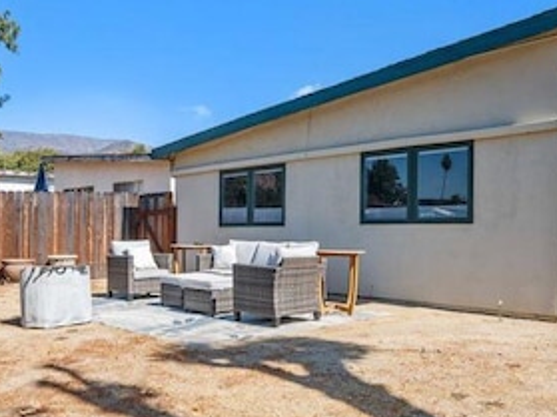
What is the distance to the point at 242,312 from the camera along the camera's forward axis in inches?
278

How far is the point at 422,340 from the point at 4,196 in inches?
359

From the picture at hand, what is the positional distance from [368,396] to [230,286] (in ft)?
12.1

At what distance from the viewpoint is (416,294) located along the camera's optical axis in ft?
27.0

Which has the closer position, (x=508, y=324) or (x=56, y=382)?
(x=56, y=382)

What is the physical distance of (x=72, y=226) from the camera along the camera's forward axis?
12560 millimetres

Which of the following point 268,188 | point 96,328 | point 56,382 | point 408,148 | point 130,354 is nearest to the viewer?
point 56,382

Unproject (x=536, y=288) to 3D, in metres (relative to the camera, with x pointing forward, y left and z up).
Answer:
(7.03, -3.11, -0.97)

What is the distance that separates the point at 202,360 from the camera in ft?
16.5

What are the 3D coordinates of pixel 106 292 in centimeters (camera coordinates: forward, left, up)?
(978, 280, -139)

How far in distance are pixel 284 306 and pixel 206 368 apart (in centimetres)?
209

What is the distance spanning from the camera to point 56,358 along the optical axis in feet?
16.8

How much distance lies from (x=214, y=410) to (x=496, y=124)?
5438 mm

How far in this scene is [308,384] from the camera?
168 inches

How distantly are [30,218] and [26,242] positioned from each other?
49 cm

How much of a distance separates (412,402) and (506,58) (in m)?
5.19

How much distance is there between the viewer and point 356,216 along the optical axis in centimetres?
904

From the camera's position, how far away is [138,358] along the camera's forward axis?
16.7ft

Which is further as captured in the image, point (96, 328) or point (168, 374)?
point (96, 328)

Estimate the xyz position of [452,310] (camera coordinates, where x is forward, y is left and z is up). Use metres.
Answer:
(7.77, -2.32, -1.36)

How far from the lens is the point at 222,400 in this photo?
153 inches

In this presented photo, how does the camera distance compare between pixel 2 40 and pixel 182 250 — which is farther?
pixel 2 40

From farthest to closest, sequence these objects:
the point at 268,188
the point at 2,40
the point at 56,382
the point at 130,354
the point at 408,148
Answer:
1. the point at 2,40
2. the point at 268,188
3. the point at 408,148
4. the point at 130,354
5. the point at 56,382
